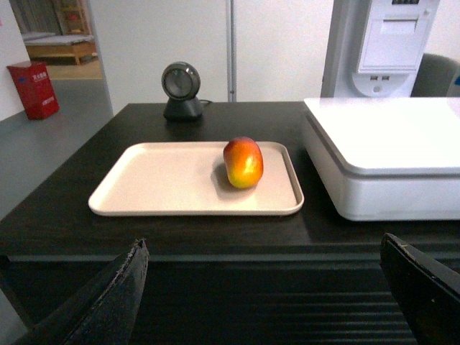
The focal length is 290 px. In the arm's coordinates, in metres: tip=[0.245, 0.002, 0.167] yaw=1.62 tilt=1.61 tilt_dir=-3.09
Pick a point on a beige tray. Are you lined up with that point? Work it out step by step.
Beige tray: pixel (165, 187)
Going straight down, the gripper lands: below the image
Offset right in the image ≈ -0.118 m
Offset up in the image ≈ 0.316 m
Image right, in the arm's axes = (cos(yaw), sin(yaw)) = (cos(1.62), sin(1.62)) = (-0.049, 0.999)
Image up, in the arm's axes = (-sin(yaw), cos(yaw)) = (-0.999, -0.049)
Move = offset right × image right + offset up × image up = -0.118 × (-0.049, 0.999) + 0.316 × (-0.999, -0.049) = (-0.310, -0.133) m
Target = tip + move = (0.245, 0.002) + (-0.310, -0.133) = (-0.065, -0.131) m
Distance to move = √((-0.310)² + (-0.133)²) = 0.337 m
Lined up (within 0.02 m)? 0.337 ≥ 0.02, so no
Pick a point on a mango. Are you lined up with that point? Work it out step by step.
Mango: pixel (244, 162)
Going straight down, the gripper lands: below the image
Offset right in the image ≈ 0.004 m
Offset up in the image ≈ 0.304 m
Image right, in the arm's axes = (cos(yaw), sin(yaw)) = (cos(1.62), sin(1.62)) = (-0.049, 0.999)
Image up, in the arm's axes = (-sin(yaw), cos(yaw)) = (-0.999, -0.049)
Move = offset right × image right + offset up × image up = 0.004 × (-0.049, 0.999) + 0.304 × (-0.999, -0.049) = (-0.304, -0.011) m
Target = tip + move = (0.245, 0.002) + (-0.304, -0.011) = (-0.059, -0.009) m
Distance to move = √((-0.304)² + (-0.011)²) = 0.304 m
Lined up (within 0.02 m)? 0.304 ≥ 0.02, so no
